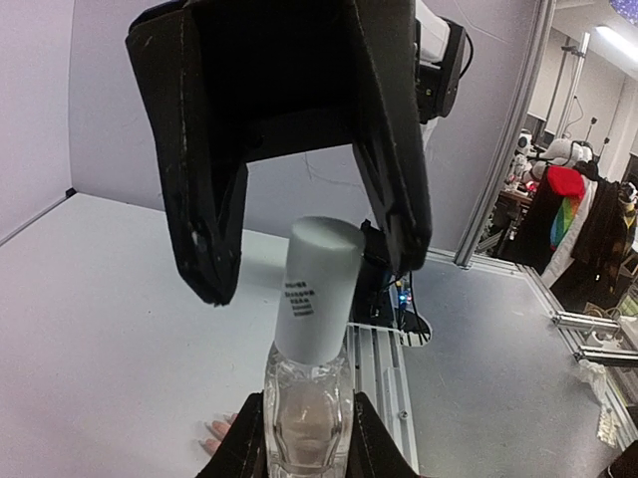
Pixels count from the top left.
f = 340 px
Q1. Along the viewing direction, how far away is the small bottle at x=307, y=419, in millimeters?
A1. 70 mm.

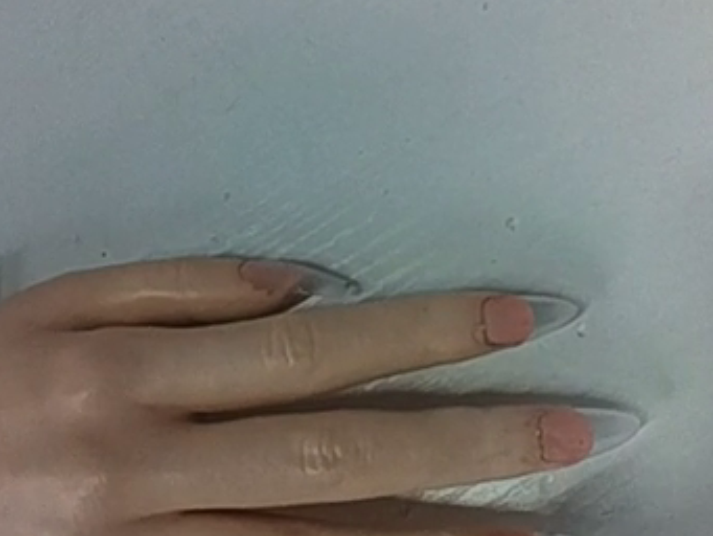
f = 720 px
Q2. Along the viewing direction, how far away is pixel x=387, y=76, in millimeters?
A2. 172 mm.

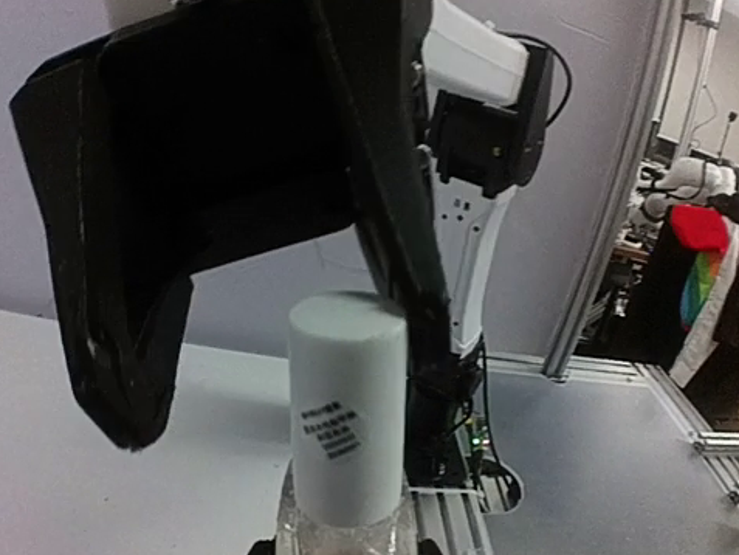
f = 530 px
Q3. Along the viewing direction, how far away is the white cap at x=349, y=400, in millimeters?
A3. 64 mm.

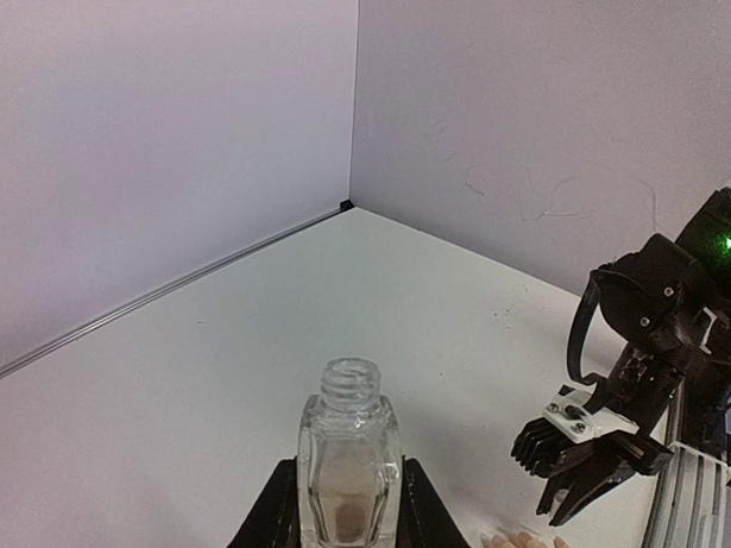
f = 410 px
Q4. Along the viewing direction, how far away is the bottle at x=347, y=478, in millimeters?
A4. 78 mm.

